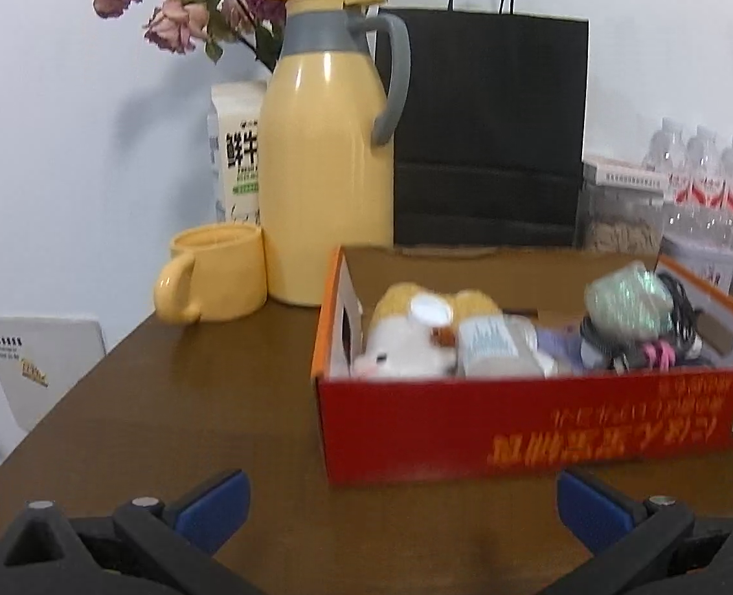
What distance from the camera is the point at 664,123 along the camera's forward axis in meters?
0.564

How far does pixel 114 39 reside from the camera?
2.145 feet

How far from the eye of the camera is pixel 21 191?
778 millimetres

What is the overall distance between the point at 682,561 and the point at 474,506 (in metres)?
0.172

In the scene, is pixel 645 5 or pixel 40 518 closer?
pixel 40 518

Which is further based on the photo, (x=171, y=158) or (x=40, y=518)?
(x=171, y=158)

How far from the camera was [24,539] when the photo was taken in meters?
0.068

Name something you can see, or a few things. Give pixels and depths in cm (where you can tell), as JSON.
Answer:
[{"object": "open box", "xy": [563, 420], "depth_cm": 22.8}, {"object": "brown wooden table", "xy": [201, 413], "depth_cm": 31.8}, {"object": "milk carton", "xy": [236, 154], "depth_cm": 52.1}, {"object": "yellow mug", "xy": [220, 274], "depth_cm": 44.3}, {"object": "yellow thermos jug", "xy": [330, 180], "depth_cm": 43.9}, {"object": "clear plastic bottle", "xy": [495, 342]}]

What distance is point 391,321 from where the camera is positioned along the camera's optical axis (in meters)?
0.327

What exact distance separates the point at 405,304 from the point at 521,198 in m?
0.295

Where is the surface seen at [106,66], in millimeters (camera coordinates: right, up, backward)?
(-445, 405, -672)

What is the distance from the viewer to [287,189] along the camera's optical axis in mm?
447

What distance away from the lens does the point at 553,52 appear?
483mm

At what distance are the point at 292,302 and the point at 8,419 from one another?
1.104m

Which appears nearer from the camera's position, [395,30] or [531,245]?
[395,30]

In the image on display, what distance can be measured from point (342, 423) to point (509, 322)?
127 mm

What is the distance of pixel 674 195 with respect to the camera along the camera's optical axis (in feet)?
1.869

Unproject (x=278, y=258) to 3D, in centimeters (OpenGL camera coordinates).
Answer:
(-8.8, 4.0, -47.7)
